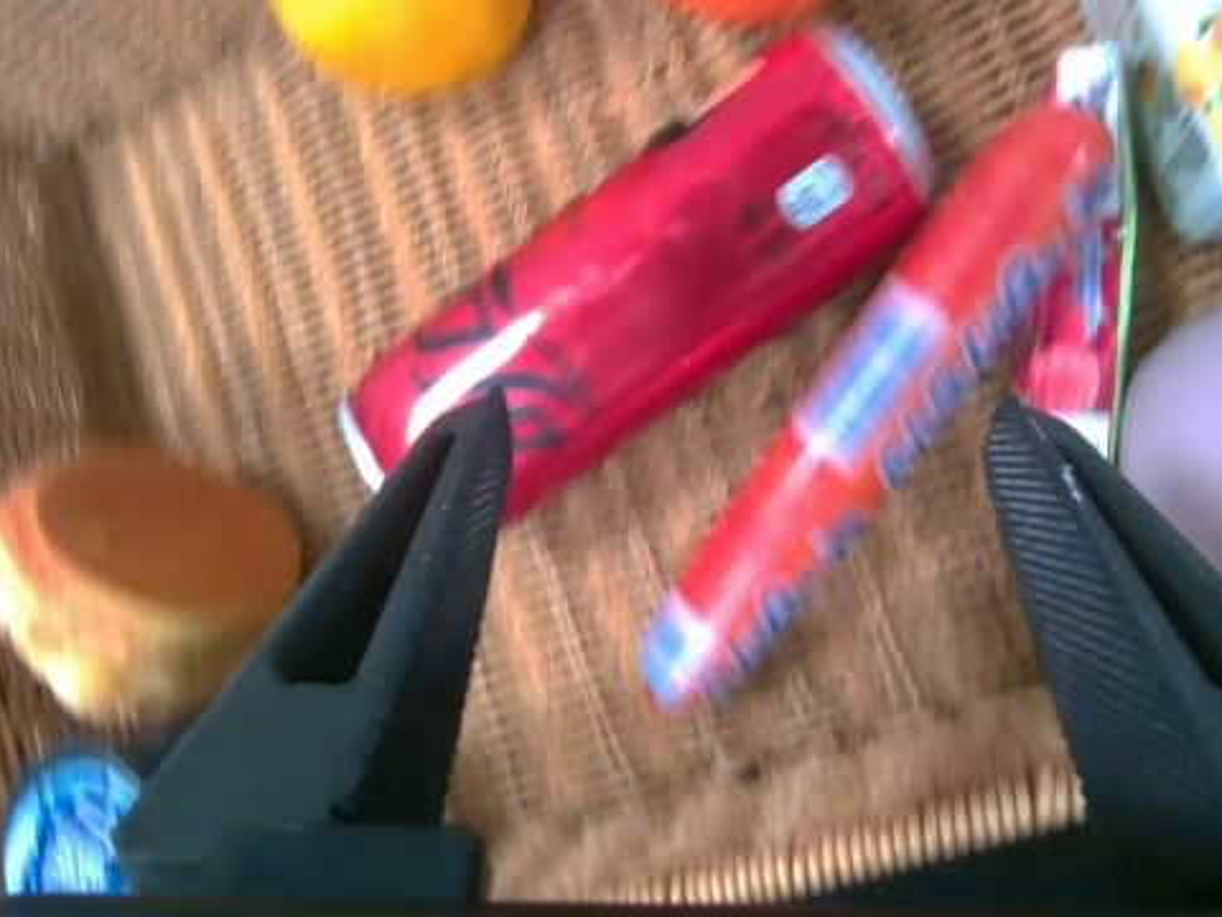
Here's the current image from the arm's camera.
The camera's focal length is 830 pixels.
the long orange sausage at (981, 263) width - 29 millimetres
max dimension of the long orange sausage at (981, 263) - 169 millimetres
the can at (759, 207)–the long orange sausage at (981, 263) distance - 50 millimetres
